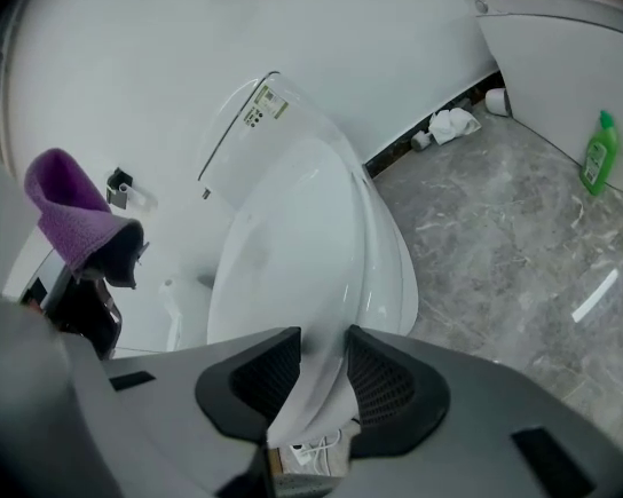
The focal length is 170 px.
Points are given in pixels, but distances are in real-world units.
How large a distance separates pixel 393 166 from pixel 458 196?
0.371m

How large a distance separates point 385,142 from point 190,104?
0.837 meters

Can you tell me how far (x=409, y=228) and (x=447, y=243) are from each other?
146mm

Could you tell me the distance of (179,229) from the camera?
934 millimetres

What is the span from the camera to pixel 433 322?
38.4cm

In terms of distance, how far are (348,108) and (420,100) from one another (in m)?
0.329

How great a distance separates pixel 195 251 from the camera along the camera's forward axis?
3.584ft

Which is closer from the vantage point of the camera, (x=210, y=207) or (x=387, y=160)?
(x=387, y=160)

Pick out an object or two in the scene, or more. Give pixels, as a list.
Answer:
- lid [300,246]
- cloth [71,216]

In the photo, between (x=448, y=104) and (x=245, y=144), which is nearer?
(x=245, y=144)

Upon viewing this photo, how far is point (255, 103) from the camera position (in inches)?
12.69

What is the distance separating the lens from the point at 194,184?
743mm

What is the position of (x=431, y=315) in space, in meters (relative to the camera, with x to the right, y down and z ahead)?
(0.325, 0.186, 0.396)

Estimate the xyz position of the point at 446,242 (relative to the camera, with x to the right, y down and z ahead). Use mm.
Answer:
(407, -19, 437)

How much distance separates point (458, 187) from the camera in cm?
45.3

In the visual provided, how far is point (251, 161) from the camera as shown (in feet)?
1.379

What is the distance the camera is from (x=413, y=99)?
507 mm

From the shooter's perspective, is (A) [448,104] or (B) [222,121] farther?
(A) [448,104]
